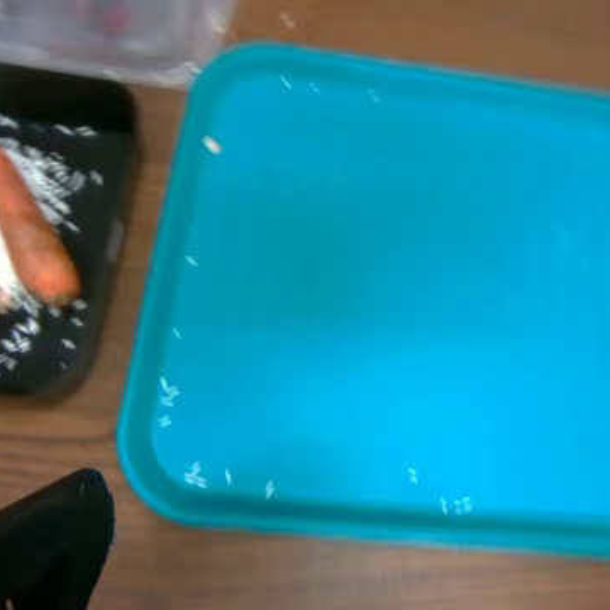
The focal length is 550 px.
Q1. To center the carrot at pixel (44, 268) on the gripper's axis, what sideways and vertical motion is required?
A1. It's 18 centimetres to the left and 4 centimetres down in the gripper's frame.

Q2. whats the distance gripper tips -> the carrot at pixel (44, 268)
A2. Around 27 centimetres, I'd say.

